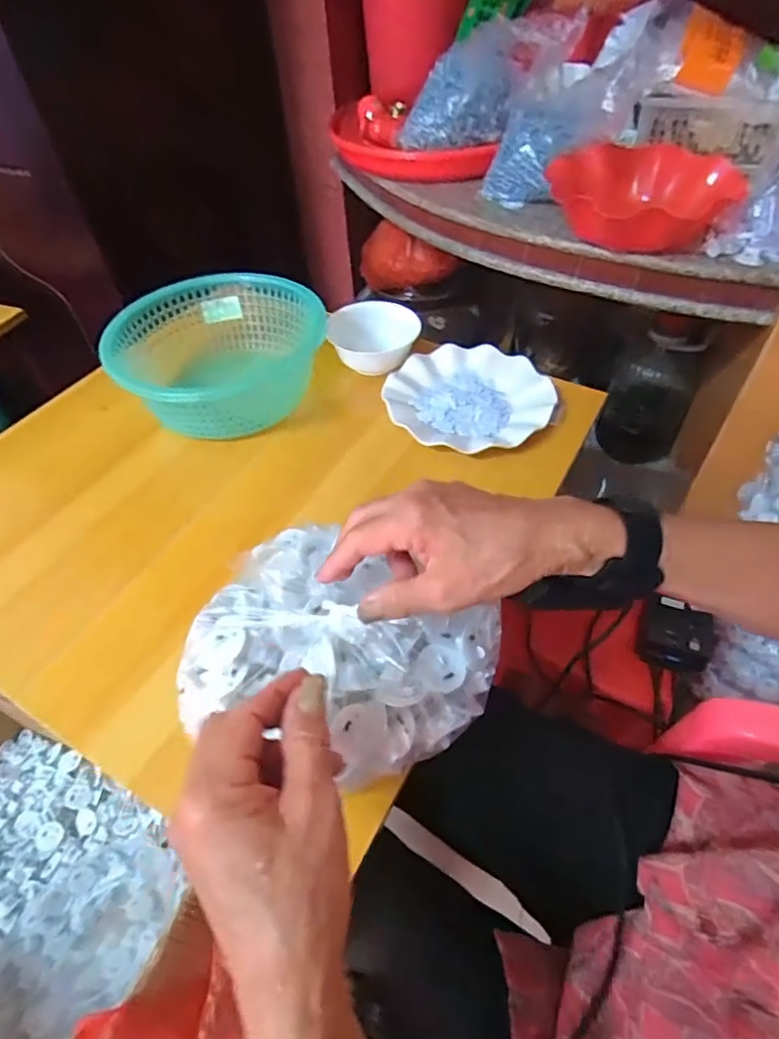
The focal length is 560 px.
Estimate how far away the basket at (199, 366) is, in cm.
67.1
